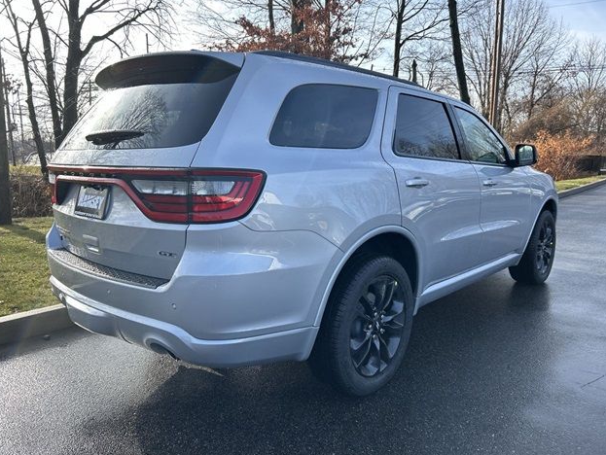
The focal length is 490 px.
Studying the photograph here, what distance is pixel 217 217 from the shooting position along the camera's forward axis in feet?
7.18

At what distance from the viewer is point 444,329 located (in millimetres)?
4111

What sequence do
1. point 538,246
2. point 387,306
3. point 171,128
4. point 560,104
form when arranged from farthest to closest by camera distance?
point 560,104 → point 538,246 → point 387,306 → point 171,128

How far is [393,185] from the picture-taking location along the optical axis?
2968 millimetres

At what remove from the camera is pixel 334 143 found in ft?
9.10

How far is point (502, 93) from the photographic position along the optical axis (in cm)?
3792

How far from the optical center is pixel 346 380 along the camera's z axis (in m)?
2.78

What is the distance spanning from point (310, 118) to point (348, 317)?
1.12 m

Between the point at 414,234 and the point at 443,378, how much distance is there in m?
0.97

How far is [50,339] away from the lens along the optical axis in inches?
151

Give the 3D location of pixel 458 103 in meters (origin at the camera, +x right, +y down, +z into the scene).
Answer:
(1.29, -1.03, 4.07)

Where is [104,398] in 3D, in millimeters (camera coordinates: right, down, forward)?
(-1202, 1034, 2969)

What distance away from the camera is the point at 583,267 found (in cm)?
628

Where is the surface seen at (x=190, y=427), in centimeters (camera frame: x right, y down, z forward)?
(-61, 108, 266)

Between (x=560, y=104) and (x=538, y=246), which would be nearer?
(x=538, y=246)

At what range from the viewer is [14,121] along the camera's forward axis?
80.0 ft

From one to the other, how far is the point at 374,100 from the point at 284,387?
1905mm

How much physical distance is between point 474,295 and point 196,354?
3.59m

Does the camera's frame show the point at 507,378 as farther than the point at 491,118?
No

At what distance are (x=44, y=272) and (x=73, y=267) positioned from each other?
2828 mm

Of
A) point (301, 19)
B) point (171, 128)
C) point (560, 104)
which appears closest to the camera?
point (171, 128)

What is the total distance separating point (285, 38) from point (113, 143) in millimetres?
10025

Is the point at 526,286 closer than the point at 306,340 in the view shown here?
No
